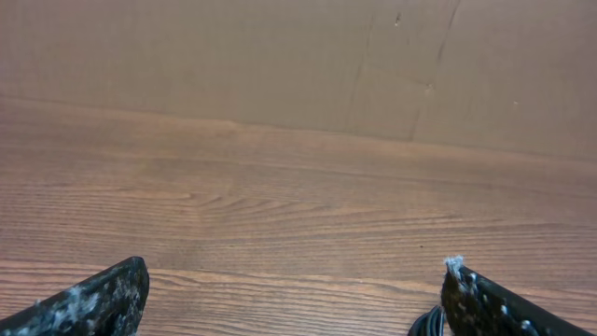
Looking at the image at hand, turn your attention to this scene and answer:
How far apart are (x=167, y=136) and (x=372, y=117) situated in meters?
0.39

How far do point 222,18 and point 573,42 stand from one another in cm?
65.6

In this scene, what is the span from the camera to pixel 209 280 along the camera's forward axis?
28.3 centimetres

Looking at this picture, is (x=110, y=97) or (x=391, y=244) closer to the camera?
(x=391, y=244)

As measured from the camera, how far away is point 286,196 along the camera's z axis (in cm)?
41.3

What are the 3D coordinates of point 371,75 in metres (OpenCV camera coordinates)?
(0.138, -0.179, 0.580)

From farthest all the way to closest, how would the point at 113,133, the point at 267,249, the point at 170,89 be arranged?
1. the point at 170,89
2. the point at 113,133
3. the point at 267,249

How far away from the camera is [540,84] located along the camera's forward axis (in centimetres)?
60.9

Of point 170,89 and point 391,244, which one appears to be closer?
point 391,244

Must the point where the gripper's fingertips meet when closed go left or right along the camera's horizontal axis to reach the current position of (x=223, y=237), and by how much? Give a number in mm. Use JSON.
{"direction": "left", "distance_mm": 82}

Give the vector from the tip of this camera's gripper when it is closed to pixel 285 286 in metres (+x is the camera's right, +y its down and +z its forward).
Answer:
(-0.012, 0.078, 0.194)

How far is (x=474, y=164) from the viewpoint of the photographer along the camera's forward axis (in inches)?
22.97

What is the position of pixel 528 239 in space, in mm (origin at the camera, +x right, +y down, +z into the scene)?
(309, 95, 404)

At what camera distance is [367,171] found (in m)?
0.50

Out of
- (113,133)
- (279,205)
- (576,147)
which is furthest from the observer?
(576,147)

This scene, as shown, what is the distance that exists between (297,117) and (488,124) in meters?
0.41

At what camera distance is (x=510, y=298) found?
69mm

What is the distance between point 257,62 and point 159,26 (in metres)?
0.18

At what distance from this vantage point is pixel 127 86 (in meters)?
0.56

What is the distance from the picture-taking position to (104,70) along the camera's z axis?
0.55m

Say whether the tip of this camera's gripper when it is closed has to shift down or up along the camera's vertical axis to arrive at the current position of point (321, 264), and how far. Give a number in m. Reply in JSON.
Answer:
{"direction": "down", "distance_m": 0.067}

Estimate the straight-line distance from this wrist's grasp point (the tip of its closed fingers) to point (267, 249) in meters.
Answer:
0.24

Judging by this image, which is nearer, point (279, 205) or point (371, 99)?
point (279, 205)

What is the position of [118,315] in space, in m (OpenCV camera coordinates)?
(-0.049, 0.040, 0.081)

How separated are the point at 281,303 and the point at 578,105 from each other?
2.469ft

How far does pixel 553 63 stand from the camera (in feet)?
1.94

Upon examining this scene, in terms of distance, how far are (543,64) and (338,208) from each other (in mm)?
531
